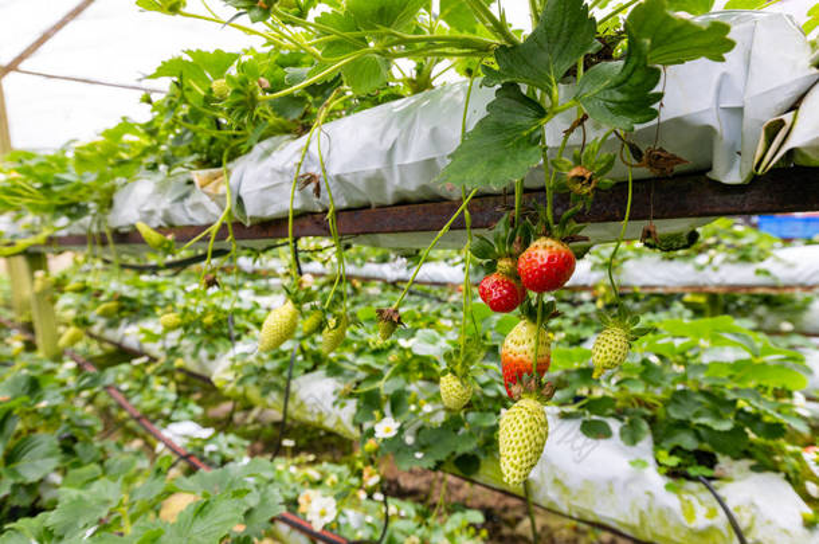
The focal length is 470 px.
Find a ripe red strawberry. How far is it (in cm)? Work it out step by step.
Location: (524, 353)
Endpoints: (506, 392), (536, 325)
Apparent size = √((536 - 506)² + (392 - 325)²) = 73 px
True size ≈ 3.9 cm
Distance = focal length · true size / apparent size = 470 · 3.9 / 73 = 25.1 cm
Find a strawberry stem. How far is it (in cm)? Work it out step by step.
Location: (334, 226)
Endpoints: (337, 89), (345, 314)
Apparent size = √((345 - 337)² + (314 - 89)²) = 225 px
True size ≈ 17.2 cm
Distance = focal length · true size / apparent size = 470 · 17.2 / 225 = 35.9 cm
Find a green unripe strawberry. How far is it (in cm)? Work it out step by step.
Location: (522, 439)
Endpoints: (513, 484), (531, 398)
Apparent size = √((531 - 513)² + (484 - 398)²) = 88 px
True size ≈ 4.2 cm
Distance = focal length · true size / apparent size = 470 · 4.2 / 88 = 22.4 cm
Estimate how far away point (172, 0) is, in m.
0.246
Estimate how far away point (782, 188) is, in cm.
22.2
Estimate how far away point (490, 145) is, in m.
0.223
